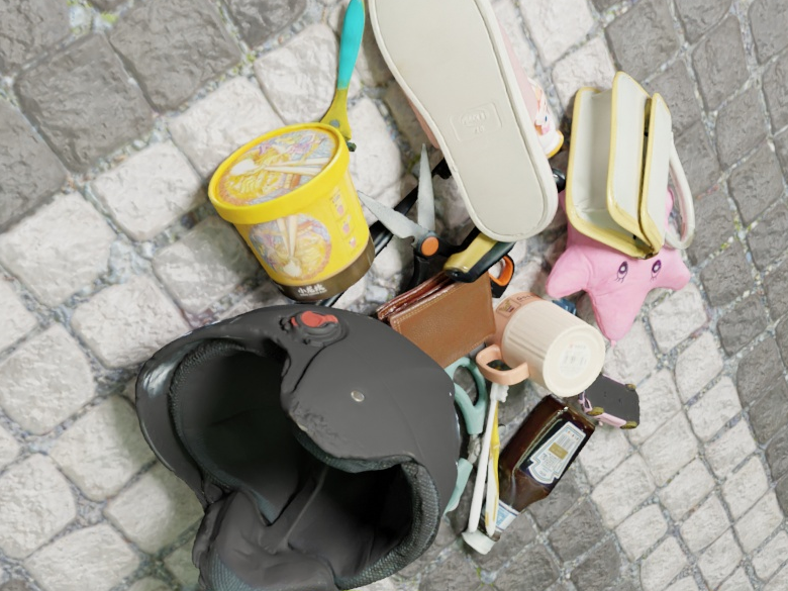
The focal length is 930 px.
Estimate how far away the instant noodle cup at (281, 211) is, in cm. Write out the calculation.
Opposite edges: (248, 142), (359, 280)
True span ~ 15.0 cm
Span in the image = sqrt((359 - 248)**2 + (280 - 142)**2) = 177 px
Distance = focal length * true span / span in the image = 930 * 15.0 / 177 = 78.8 cm
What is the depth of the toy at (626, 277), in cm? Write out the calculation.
Opposite edges: (567, 228), (689, 280)
True span ~ 14.3 cm
Span in the image = sqrt((689 - 567)**2 + (280 - 228)**2) = 133 px
Distance = focal length * true span / span in the image = 930 * 14.3 / 133 = 100.0 cm
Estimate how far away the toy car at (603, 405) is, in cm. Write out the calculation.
Opposite edges: (576, 398), (639, 420)
True span ~ 7.8 cm
Span in the image = sqrt((639 - 576)**2 + (420 - 398)**2) = 67 px
Distance = focal length * true span / span in the image = 930 * 7.8 / 67 = 108.3 cm
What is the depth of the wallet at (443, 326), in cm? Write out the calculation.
Opposite edges: (377, 315), (493, 315)
True span ~ 11.4 cm
Span in the image = 493 - 377 = 116 px
Distance = focal length * true span / span in the image = 930 * 11.4 / 116 = 91.4 cm
